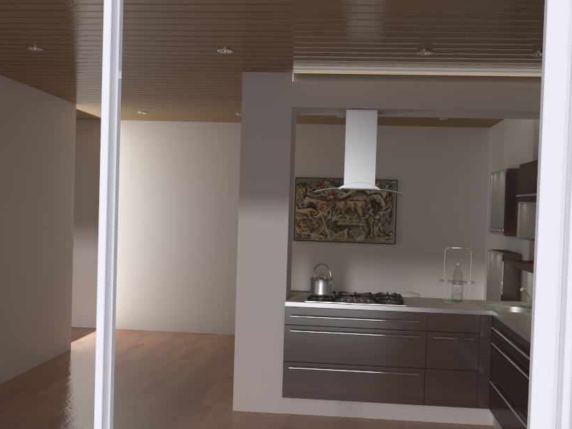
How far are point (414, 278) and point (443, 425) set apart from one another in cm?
310

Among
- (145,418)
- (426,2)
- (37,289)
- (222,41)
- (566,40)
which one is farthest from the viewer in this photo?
(37,289)

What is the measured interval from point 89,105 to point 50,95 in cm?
65

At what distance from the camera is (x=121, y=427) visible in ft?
14.9

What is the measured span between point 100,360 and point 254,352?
351 cm

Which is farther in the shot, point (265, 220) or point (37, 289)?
point (37, 289)

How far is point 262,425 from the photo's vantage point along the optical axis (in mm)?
4666

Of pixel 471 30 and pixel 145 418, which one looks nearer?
pixel 471 30

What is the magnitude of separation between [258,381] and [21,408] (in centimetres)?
187

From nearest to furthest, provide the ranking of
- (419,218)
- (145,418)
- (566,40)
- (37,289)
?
(566,40) < (145,418) < (37,289) < (419,218)

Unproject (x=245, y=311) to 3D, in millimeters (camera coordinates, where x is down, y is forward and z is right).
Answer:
(771, 4965, -322)

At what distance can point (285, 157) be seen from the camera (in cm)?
492

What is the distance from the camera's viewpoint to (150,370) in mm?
6117

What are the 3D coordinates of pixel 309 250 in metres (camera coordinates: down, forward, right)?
(0.45, 7.85, 0.30)

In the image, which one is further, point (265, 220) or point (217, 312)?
point (217, 312)

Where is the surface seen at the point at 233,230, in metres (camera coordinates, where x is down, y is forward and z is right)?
(0.20, 7.96, -0.67)

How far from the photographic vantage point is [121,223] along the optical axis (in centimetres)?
811

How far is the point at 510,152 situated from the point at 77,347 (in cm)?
507

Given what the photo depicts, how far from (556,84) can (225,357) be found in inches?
227

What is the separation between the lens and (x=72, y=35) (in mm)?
4067

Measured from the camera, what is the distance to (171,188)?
8.04 m

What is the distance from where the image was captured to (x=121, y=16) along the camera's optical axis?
61.8 inches

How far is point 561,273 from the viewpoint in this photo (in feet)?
4.74
